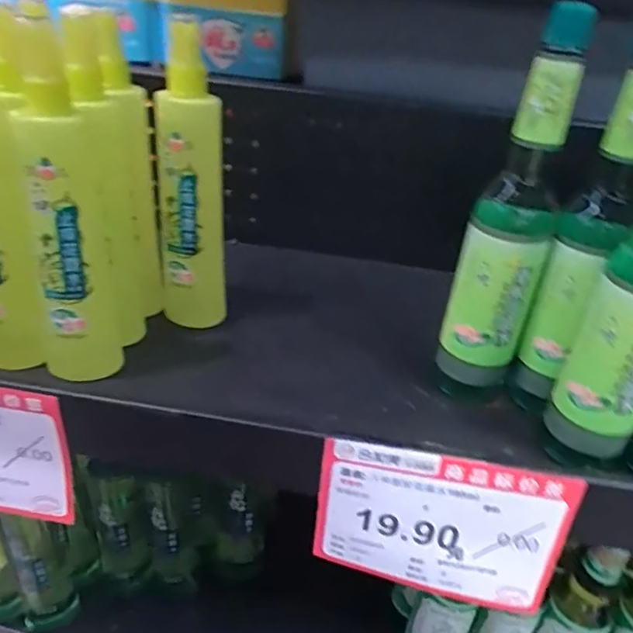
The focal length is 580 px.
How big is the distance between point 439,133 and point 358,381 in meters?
0.247

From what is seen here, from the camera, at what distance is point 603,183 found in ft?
1.093

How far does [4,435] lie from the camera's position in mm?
369

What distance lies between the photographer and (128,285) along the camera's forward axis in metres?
0.418

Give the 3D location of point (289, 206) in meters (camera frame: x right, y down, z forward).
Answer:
(-0.026, -0.107, 0.566)

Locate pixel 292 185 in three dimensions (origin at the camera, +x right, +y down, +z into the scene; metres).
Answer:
(-0.023, -0.125, 0.554)

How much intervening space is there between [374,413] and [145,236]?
0.697 feet

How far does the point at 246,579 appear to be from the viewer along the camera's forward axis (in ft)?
1.960

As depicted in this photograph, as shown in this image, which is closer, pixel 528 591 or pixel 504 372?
pixel 528 591

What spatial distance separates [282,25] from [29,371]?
40.5 centimetres

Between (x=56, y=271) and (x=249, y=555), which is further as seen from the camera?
(x=249, y=555)

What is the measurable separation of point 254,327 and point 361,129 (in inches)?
8.11

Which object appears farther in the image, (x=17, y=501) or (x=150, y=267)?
(x=150, y=267)

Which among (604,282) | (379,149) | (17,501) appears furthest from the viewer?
(379,149)

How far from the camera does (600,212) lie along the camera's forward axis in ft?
1.119

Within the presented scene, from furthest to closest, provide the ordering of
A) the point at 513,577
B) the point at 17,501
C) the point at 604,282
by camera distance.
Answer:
1. the point at 17,501
2. the point at 513,577
3. the point at 604,282

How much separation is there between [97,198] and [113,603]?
428 millimetres

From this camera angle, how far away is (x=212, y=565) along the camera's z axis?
59.7cm

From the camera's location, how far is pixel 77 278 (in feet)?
1.150

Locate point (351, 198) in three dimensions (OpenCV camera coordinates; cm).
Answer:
(3.3, -11.2, 55.8)

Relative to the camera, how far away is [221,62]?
0.631 metres

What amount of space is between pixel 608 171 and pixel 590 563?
0.940 ft

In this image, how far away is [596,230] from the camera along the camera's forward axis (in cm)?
34.5
